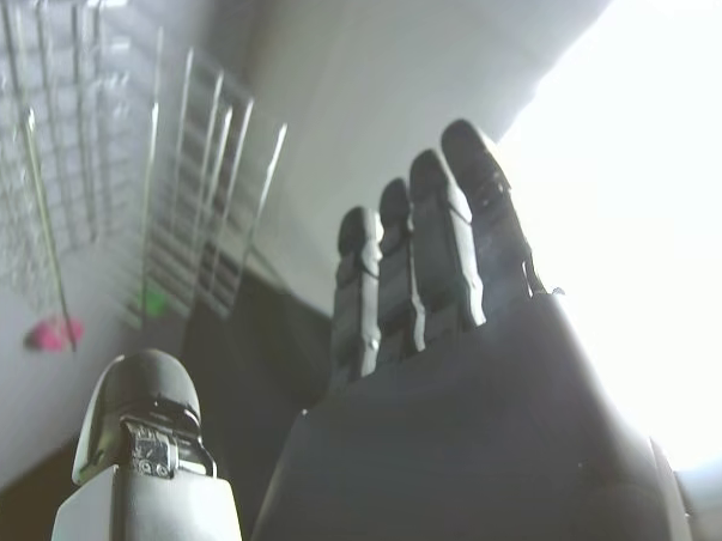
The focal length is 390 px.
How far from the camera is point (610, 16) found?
0.283m

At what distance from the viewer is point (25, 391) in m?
0.481

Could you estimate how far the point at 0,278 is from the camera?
1.111ft

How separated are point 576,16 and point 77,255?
45.7cm

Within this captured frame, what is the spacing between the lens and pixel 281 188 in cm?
46.9

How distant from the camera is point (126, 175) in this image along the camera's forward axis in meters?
0.349

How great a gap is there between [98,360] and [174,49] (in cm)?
43.8

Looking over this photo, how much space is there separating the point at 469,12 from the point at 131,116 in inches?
11.08

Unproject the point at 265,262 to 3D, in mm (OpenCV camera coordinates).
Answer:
(-130, -10, 543)

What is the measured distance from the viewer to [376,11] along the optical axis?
33.8cm

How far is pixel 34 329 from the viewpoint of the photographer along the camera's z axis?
0.418m

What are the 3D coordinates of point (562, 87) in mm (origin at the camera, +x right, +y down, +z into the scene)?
(169, -154, 321)

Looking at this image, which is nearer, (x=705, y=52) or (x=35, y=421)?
(x=705, y=52)

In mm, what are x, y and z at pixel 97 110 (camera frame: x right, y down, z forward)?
(-189, -115, 297)

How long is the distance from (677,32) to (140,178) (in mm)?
449

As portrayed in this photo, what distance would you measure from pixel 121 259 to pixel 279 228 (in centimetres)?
17.1

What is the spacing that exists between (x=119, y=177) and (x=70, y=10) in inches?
5.06

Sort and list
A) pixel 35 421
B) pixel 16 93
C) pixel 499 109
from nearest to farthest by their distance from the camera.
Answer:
pixel 16 93 → pixel 499 109 → pixel 35 421

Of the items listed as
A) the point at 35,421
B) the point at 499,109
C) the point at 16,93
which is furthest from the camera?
the point at 35,421

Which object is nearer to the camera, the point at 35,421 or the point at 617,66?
the point at 617,66

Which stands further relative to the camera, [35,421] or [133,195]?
[35,421]

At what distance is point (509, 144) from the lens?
359 mm

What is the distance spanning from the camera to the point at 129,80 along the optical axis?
0.999 feet
